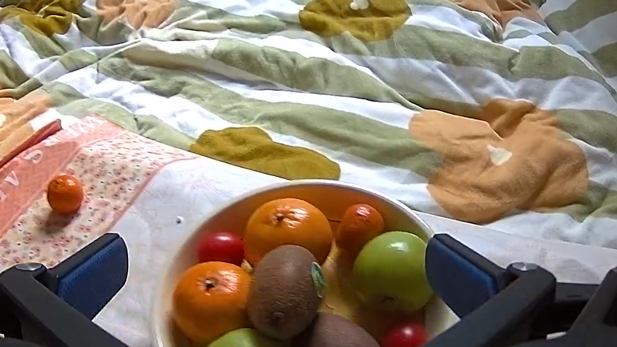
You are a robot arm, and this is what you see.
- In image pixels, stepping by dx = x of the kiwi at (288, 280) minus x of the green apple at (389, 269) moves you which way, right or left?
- left
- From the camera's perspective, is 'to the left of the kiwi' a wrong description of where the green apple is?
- yes
